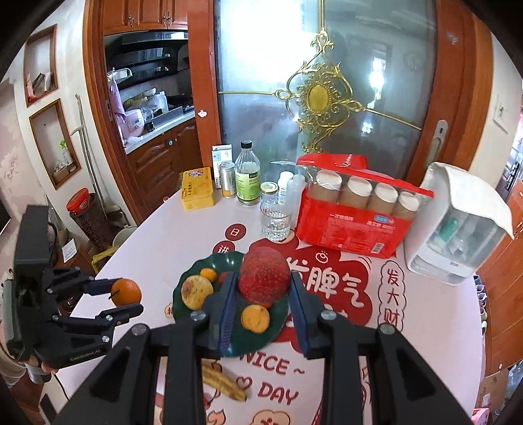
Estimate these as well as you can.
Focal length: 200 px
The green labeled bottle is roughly 7 cm across.
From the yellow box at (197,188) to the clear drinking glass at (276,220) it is 29 cm.
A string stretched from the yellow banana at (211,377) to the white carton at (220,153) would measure 61 cm.
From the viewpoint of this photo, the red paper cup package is 39 cm away.
